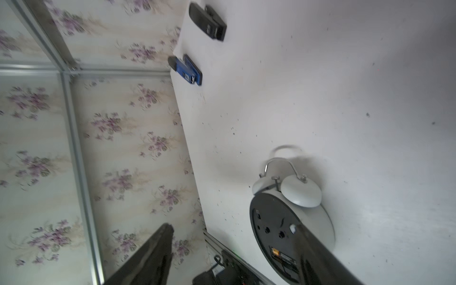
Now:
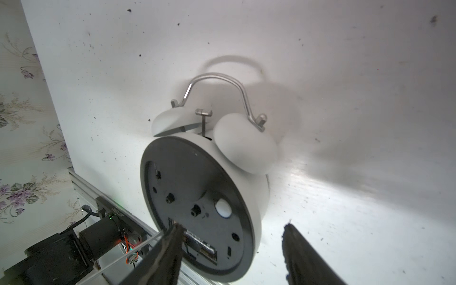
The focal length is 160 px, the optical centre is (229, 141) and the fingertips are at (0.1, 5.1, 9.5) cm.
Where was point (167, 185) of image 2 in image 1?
[264, 222]
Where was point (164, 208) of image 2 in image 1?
[265, 239]
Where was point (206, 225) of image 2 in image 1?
[289, 243]
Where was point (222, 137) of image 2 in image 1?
[285, 189]
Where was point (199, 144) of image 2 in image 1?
[275, 195]
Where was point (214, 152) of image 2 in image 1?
[282, 198]
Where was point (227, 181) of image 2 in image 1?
[291, 213]
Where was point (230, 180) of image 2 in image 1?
[292, 212]
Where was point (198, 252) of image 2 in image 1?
[291, 269]
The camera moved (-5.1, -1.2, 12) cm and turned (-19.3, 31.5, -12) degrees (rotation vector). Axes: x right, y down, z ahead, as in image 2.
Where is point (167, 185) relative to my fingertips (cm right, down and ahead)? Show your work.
In image 1: (264, 222)
Lens distortion: small, but non-square pixels can throw off triangulation
Estimated depth ~ 13.1 cm
Right of the camera ~ -5.1 cm
Down from the camera ~ 3.3 cm
Offset = (right, down, depth) - fingertips = (-5.1, 3.3, 13.1) - (0.1, 5.1, 9.5) = (-5.2, -1.8, 3.6) cm
If I closed now, would that point be between the fingertips? no
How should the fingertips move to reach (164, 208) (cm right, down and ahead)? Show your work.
In image 1: (265, 239)
Lens distortion: small, but non-square pixels can throw off triangulation
Estimated depth ~ 14.6 cm
Right of the camera ~ -6.0 cm
Down from the camera ~ 5.7 cm
Offset = (right, down, depth) - fingertips = (-6.0, 5.7, 14.6) - (0.1, 5.1, 9.5) = (-6.1, 0.6, 5.1) cm
If I closed now, would that point be between the fingertips? no
